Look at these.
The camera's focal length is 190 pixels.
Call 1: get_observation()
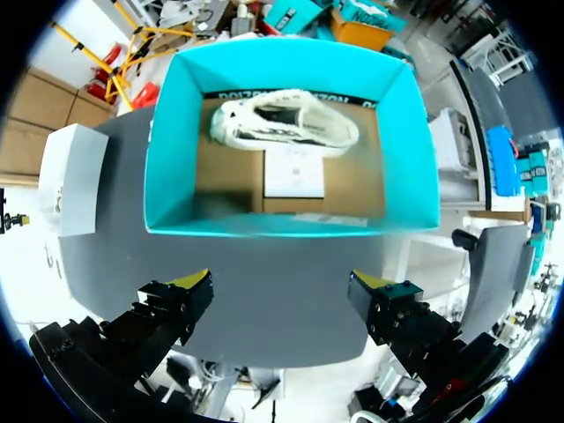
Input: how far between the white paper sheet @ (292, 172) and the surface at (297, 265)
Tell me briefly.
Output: approx 7.0in
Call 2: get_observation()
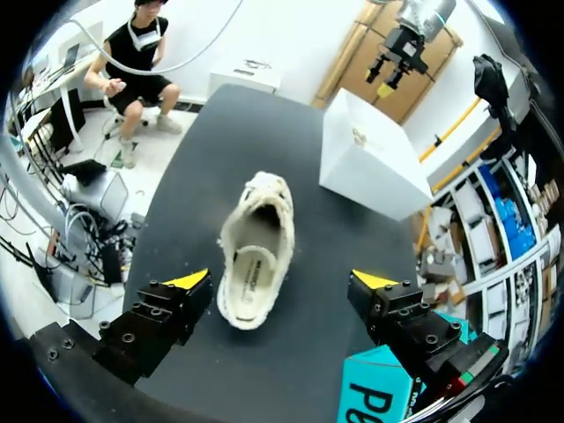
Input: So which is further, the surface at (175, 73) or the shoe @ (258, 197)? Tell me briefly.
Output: The surface at (175, 73) is more distant.
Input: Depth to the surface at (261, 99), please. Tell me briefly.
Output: 22.3in or so.
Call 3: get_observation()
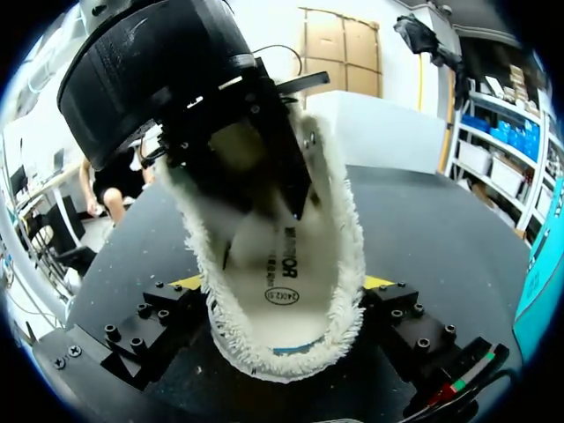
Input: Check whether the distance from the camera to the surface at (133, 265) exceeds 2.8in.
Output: yes
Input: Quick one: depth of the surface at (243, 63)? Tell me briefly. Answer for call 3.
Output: I'd say 2.8in.
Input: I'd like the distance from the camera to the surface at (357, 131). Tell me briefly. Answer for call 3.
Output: 12.3in, roughly.
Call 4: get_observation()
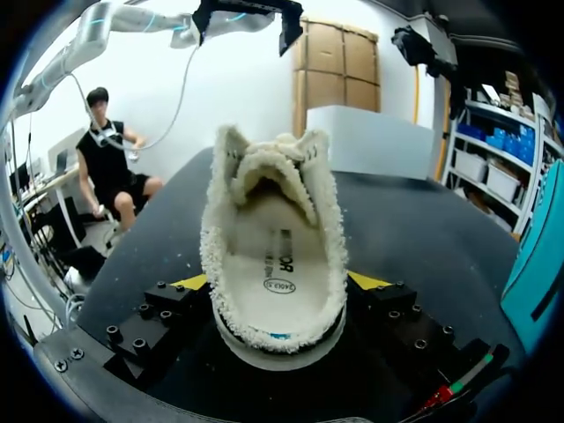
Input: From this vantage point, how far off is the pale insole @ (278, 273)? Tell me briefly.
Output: I'd estimate 4.1in.
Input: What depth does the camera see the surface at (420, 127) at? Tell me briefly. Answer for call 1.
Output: 8.4in or so.
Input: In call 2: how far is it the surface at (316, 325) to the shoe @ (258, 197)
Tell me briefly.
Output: I get 9.4in.
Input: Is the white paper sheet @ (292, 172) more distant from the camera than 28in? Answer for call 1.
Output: no
